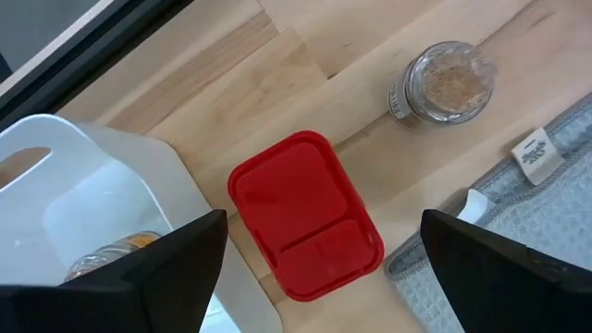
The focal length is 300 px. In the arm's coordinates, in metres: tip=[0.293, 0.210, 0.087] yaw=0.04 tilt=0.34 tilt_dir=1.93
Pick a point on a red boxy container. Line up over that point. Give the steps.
Red boxy container: pixel (309, 225)
Where the gripper would land: (327, 215)
Gap right in the picture ~ -0.007 m
Gap up in the picture ~ -0.005 m
Picture right, in the arm's axes = (cos(yaw), sin(yaw)) = (cos(0.04), sin(0.04)) = (0.999, 0.040)
Picture up, in the arm's axes = (-sin(yaw), cos(yaw)) = (-0.040, 0.999)
Move = gap right * picture right + gap up * picture up = -0.007 * (0.999, 0.040) + (-0.005) * (-0.040, 0.999) = (-0.007, -0.005) m
Goal = tip + move = (0.293, 0.210) + (-0.007, -0.005) = (0.286, 0.205) m
Length of the move = sqrt((-0.007)**2 + (-0.005)**2) = 0.009 m
Lined up before moving (within 0.02 m)? 0.009 < 0.02, so yes
